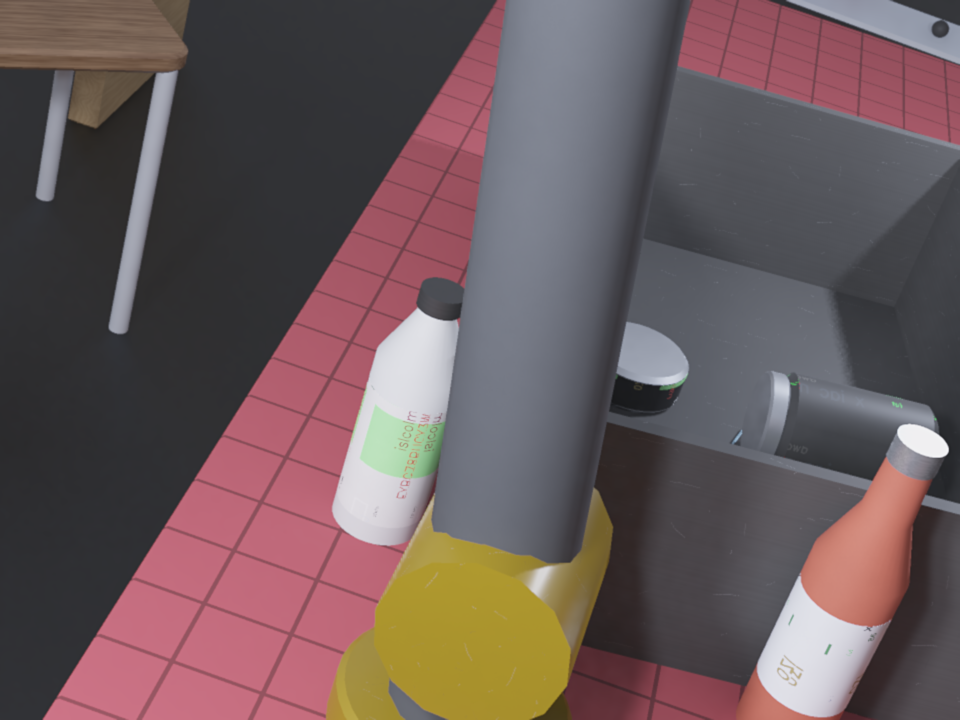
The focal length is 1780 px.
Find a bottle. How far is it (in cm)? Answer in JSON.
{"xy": [845, 593], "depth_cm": 103.8}
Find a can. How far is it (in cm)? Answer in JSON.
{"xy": [648, 371], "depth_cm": 138.0}
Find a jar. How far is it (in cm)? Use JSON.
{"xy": [827, 422], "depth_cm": 130.4}
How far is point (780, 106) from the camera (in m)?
1.57
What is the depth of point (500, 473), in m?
0.90
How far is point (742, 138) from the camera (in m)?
1.59
